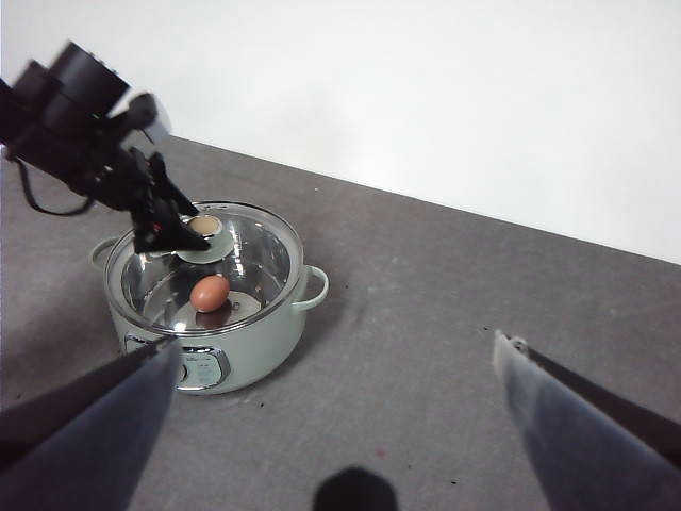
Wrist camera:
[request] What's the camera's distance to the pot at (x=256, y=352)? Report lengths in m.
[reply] around 0.564m
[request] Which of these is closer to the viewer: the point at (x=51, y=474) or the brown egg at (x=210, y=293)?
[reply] the point at (x=51, y=474)
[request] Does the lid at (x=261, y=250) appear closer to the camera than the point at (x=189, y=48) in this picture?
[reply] yes
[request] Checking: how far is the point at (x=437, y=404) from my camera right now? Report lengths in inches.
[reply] around 24.5in
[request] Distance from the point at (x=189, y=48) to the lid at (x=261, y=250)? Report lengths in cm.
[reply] around 49.7cm
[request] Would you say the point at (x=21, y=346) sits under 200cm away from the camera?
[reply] yes
